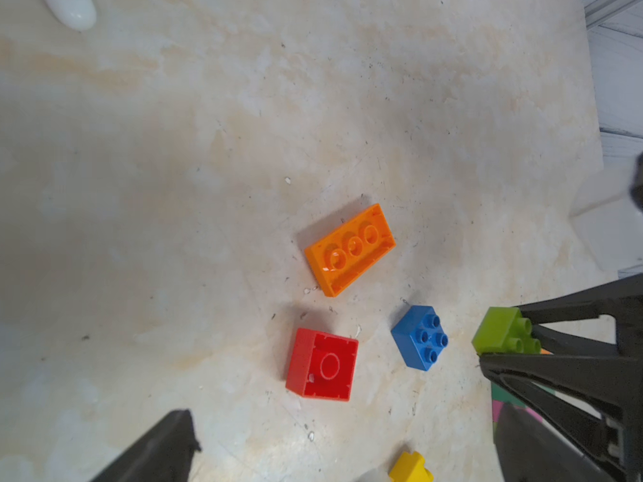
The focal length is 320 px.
1. Measured from the orange long brick located at [348, 252], is the blue brick located at [421, 340] up or down in the camera frame?
down
2. Is the blue brick located at [421, 340] to the left of the tool center point of the end effector? Write 1 for yes and 0 for no.
0
3. Does 20 centimetres of forward motion undershoot the orange long brick located at [348, 252], in terms of where the gripper's fingertips end up? Write 1 for yes and 0 for no.
0
